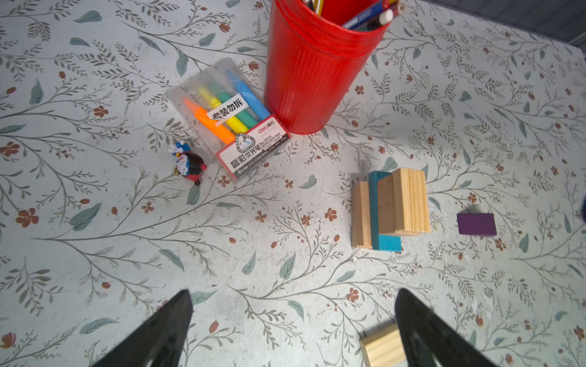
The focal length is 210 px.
[request] Sliding the camera sideways to get the teal-blue block at 383,242 out of the shot quickest, which way should it move, left or right?
[reply] Left.
[request] If a crop mistakenly cut the teal-blue block at 383,242 out of the photo, which half was kept, left or right?
[reply] Left.
